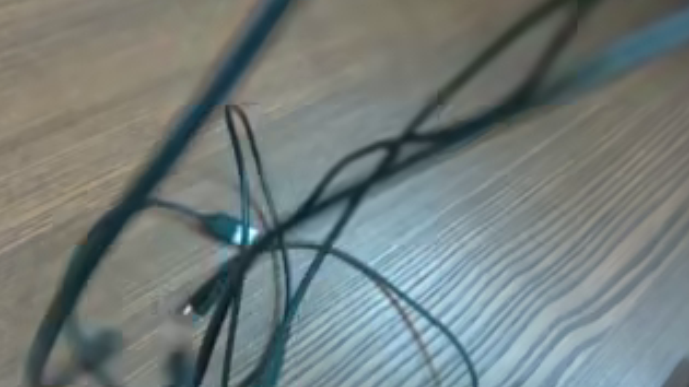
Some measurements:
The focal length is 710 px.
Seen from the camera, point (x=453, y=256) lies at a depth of 20.1 in.
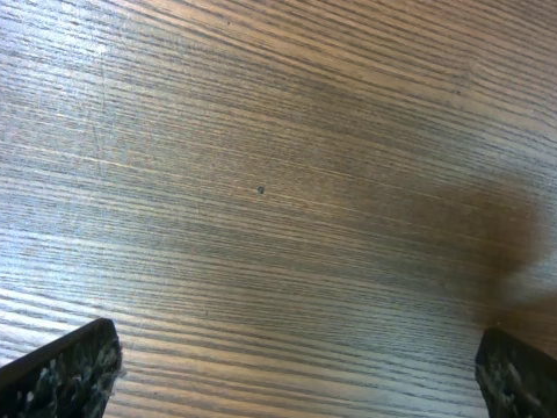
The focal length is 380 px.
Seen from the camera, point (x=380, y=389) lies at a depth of 8.1 in.
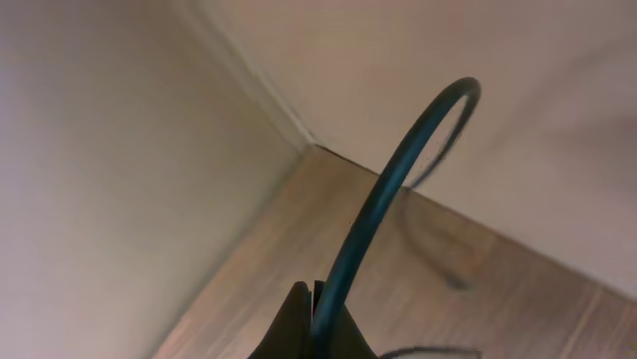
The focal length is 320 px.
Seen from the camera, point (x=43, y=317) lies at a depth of 18.5 in.
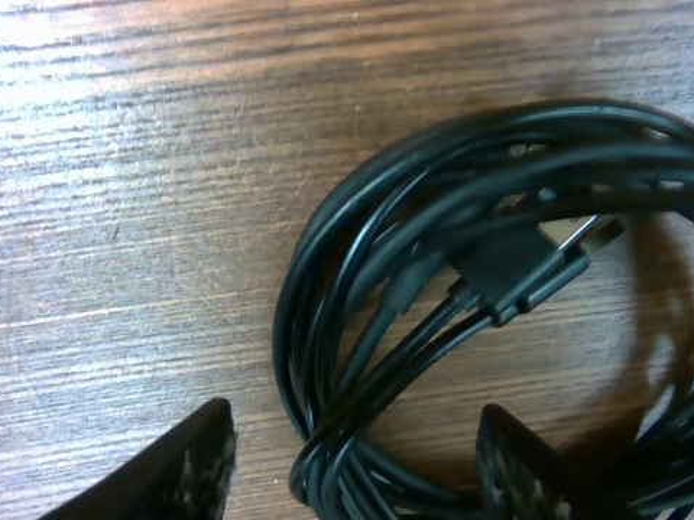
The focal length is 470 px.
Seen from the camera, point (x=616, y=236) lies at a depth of 4.4 in.
